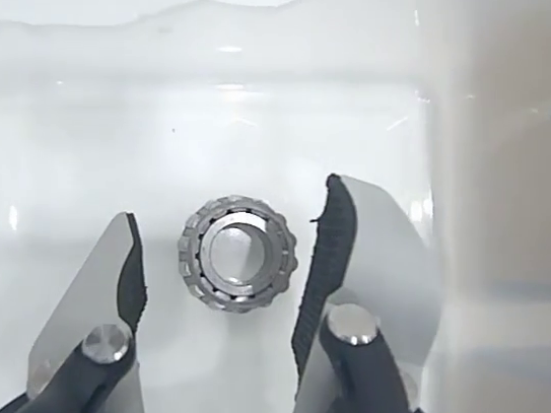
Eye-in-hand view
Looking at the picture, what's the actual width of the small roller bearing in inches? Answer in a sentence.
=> I'd put it at 1.5 inches.
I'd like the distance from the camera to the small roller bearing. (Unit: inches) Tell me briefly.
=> Around 6.2 inches.
